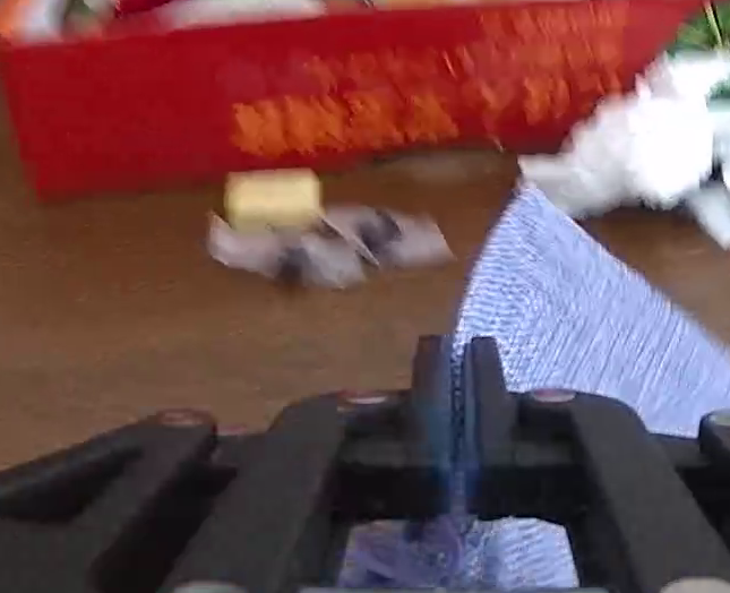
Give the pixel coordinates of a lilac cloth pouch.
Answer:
(601,333)

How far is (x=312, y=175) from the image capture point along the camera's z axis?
0.330 metres

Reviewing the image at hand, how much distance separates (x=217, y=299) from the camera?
0.909 ft

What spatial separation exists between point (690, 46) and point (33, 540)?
0.319 metres

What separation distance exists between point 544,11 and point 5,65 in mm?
202

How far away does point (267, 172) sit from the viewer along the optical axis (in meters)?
0.329

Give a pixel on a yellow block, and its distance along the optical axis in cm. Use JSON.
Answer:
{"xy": [273, 197], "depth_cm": 30.1}

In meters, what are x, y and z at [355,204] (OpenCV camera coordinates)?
(-0.003, -0.034, 0.314)

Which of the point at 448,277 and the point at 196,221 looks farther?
the point at 196,221

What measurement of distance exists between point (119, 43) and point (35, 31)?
0.223 feet

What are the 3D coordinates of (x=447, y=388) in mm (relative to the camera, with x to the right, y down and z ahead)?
(11, 13, 116)

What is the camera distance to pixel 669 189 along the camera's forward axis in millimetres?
279

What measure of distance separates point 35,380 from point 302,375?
84 millimetres

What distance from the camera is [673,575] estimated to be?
0.065 meters

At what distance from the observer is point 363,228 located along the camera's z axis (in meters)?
0.292

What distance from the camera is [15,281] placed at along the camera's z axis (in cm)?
28.6

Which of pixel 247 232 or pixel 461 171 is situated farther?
pixel 461 171

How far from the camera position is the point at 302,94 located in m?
0.307

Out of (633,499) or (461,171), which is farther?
(461,171)
